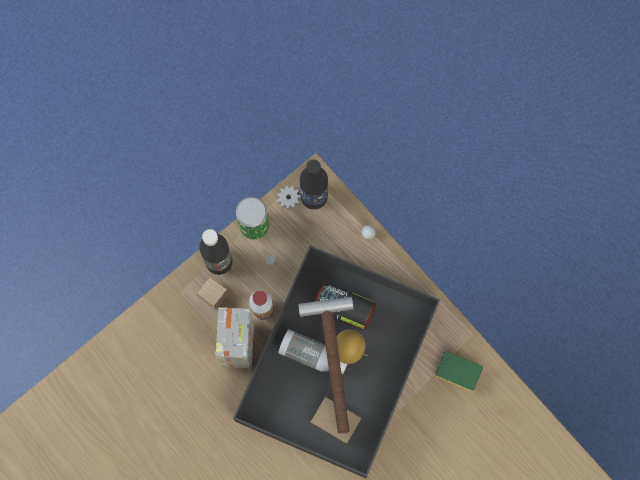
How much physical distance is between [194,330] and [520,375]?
1.259m

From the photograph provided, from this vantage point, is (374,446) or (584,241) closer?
(374,446)

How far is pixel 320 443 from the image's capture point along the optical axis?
2628 millimetres

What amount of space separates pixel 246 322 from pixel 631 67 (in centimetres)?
183.4

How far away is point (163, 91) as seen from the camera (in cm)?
379.8

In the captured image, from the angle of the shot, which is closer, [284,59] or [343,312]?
[343,312]

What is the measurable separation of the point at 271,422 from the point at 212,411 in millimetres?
128

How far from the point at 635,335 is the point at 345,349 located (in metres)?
1.356

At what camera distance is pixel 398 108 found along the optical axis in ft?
12.416

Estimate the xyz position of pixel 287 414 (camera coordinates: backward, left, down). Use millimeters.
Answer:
(-2642, 69, 370)

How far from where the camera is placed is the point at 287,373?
2.663 meters

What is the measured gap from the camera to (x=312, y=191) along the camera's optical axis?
2611 mm

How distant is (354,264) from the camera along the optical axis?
2.644 m

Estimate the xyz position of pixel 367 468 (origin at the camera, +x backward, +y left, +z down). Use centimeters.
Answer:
(-261.6, -10.0, 48.0)

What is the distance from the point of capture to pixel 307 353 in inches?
103.04

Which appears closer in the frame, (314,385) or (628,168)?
(314,385)

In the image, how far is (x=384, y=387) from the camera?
2655 millimetres
